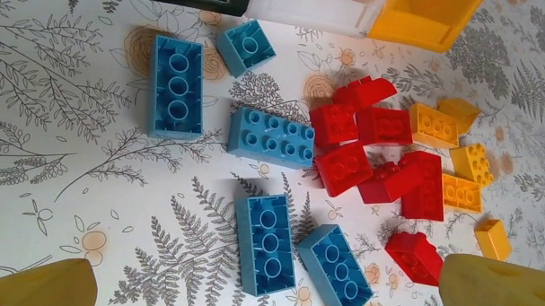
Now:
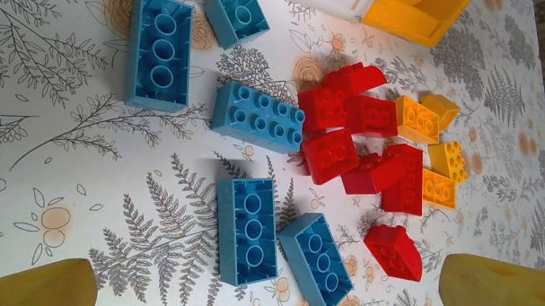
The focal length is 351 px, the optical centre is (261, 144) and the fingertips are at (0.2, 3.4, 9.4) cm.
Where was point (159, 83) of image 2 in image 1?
[176, 115]
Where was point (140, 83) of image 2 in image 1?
[161, 116]
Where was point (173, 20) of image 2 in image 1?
[186, 58]
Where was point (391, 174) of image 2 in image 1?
[406, 182]
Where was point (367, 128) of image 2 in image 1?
[380, 139]
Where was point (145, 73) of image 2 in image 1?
[164, 107]
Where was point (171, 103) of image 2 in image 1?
[187, 133]
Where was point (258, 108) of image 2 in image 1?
[268, 129]
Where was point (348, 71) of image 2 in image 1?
[357, 85]
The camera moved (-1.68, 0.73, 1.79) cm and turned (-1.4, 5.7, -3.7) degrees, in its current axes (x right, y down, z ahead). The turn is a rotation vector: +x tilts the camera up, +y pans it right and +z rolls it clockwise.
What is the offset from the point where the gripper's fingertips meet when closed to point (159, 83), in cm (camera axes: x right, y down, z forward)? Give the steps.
Same point in image 1: (176, 115)
Lens distortion: small
Without the rotation = (176, 115) rotated by (1.4, -5.7, 3.7) degrees = (140, 99)
Shift in x = 140 - 159 = -19 px
Pixels from centre = 140 - 261 = -121 px
Depth = (focal length × move right - pixels from centre × move ahead) / shift = (351 × (-1.68) - (-121) × 1.79) / (-19) = (-589.68 - (-216.59)) / (-19) = -373.09 / (-19) = 19.6 cm
Right of the camera = (x - centre x) × depth / focal length = (159 - 261) × 19.6 / 351 = -5.7 cm
Down from the camera = (y - centre y) × depth / focal length = (83 - 144) × 19.6 / 351 = -3.4 cm
From the fingertips = (right, down, depth) - fingertips = (-5.7, -3.4, 19.6) - (0.2, 3.4, 9.4) = (-5.9, -6.8, 10.2) cm
Between the fingers? no
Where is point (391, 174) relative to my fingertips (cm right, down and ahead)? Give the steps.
Same point in image 1: (406, 182)
Lens distortion: small
Without the rotation = (406, 182) rotated by (1.4, -5.7, 3.7) degrees = (364, 180)
Shift in x = 364 - 391 = -27 px
Pixels from centre = 364 - 261 = 103 px
Depth = (focal length × move right - pixels from centre × move ahead) / shift = (351 × (-1.68) - 103 × 1.79) / (-27) = (-589.68 - 184.37) / (-27) = -774.05 / (-27) = 28.7 cm
Right of the camera = (x - centre x) × depth / focal length = (391 - 261) × 28.7 / 351 = 10.6 cm
Down from the camera = (y - centre y) × depth / focal length = (174 - 144) × 28.7 / 351 = 2.5 cm
From the fingertips = (right, down, depth) - fingertips = (10.6, 2.5, 28.7) - (0.2, 3.4, 9.4) = (10.4, -0.9, 19.3) cm
Between the fingers? no
